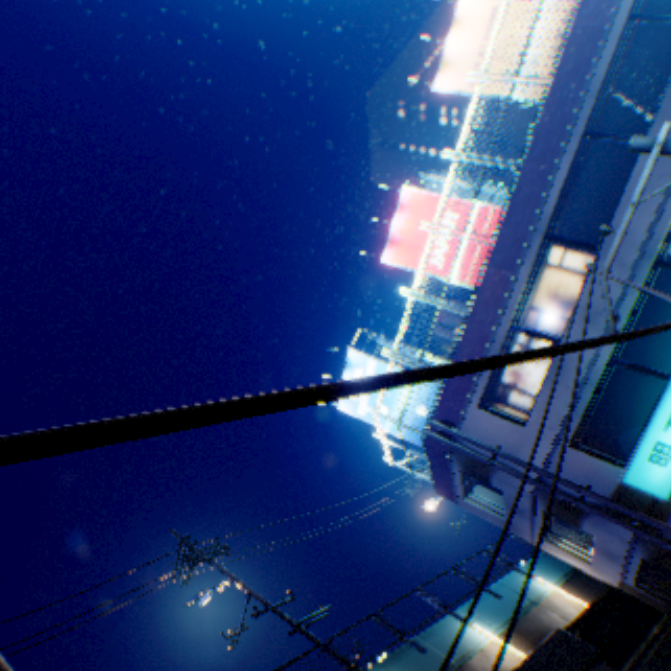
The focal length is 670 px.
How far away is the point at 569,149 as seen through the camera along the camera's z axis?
21543 mm

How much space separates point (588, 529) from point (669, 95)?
11841 millimetres

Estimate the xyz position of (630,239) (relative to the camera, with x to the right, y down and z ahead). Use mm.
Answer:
(7640, -2200, 20587)

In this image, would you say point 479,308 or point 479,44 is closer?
point 479,308

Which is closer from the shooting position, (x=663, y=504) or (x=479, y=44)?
(x=663, y=504)

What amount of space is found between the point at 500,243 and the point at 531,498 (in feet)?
26.2

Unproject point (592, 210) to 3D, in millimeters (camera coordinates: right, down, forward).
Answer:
(7024, -3169, 21796)

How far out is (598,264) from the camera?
21005 mm

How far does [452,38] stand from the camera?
25613 millimetres

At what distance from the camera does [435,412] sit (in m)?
23.8

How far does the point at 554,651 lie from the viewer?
738 inches

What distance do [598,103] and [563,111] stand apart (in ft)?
2.88

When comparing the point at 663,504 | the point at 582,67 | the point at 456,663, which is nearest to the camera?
the point at 456,663

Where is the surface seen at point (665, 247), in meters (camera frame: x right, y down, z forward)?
(8.58, -1.96, 20.69)

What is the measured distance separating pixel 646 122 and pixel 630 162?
985 mm

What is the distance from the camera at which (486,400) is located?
23.4 m

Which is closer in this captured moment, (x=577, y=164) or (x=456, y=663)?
(x=456, y=663)

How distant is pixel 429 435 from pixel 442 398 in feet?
4.37

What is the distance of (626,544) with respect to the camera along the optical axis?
20545mm

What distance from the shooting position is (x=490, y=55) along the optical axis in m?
23.1

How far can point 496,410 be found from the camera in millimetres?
23200

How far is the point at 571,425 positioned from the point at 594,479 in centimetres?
172

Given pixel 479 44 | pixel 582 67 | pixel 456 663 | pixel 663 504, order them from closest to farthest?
pixel 456 663 < pixel 663 504 < pixel 582 67 < pixel 479 44
